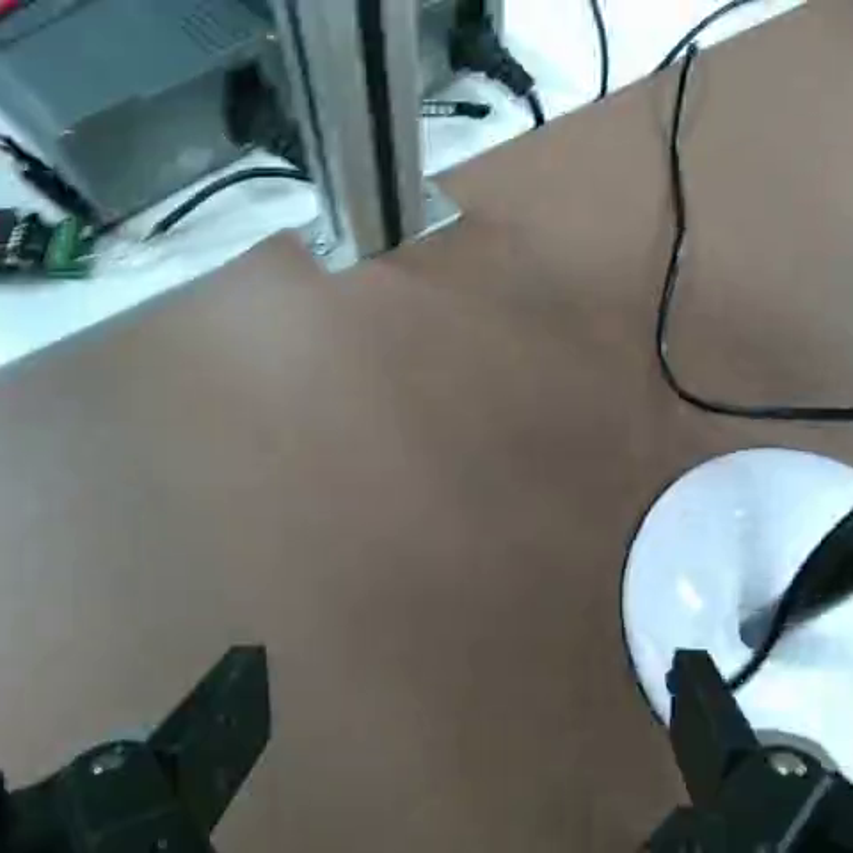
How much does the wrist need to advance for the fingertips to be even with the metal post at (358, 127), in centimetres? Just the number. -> 13.8
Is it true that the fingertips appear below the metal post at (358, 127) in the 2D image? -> yes
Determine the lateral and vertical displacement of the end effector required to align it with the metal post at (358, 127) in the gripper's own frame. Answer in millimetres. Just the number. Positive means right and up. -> -55, 158
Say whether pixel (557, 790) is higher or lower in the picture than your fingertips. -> lower
